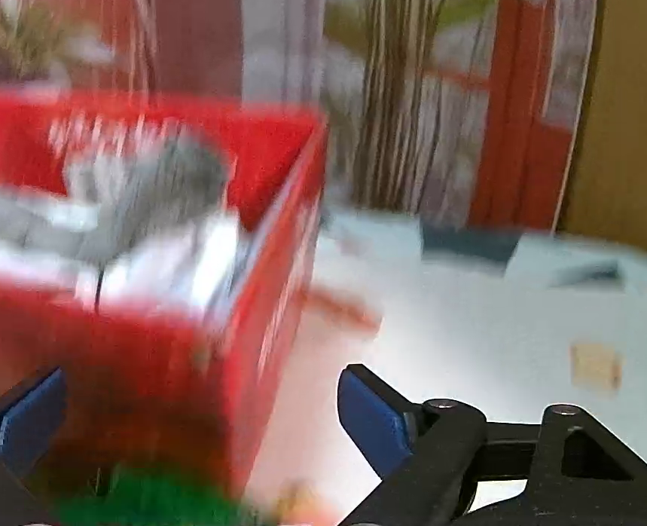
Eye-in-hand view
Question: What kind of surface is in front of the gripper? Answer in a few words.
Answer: A pale, whitish flat surface

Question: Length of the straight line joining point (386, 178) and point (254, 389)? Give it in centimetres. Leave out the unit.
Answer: 46.6

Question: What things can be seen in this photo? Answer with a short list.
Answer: Red box, grey and white items, black-and-blue gripper, patterned curtain

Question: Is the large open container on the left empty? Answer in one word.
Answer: No

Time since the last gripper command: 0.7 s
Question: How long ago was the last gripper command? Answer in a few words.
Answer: 0.7 s

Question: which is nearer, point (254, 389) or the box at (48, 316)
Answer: box at (48, 316)

